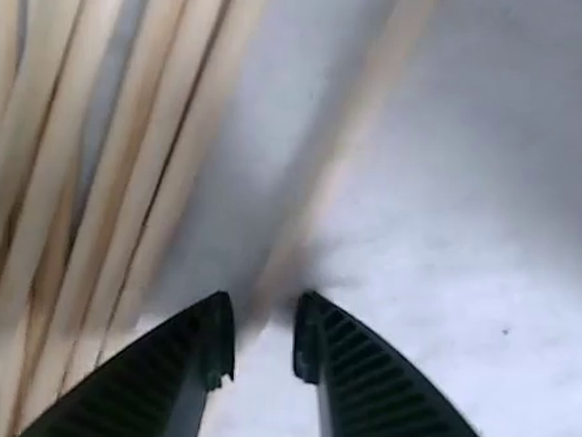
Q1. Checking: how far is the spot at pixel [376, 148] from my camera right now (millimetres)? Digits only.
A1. 121

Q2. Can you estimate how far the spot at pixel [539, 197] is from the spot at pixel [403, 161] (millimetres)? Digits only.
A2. 29

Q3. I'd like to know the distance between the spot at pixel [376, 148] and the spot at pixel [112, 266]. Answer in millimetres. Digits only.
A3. 62

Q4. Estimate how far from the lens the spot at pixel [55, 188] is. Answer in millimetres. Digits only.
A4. 119

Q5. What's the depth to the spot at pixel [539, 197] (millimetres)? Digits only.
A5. 126

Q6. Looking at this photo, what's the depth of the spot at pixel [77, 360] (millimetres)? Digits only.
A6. 139

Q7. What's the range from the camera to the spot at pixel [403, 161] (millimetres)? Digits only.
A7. 122

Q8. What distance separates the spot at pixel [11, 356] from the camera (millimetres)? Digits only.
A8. 136

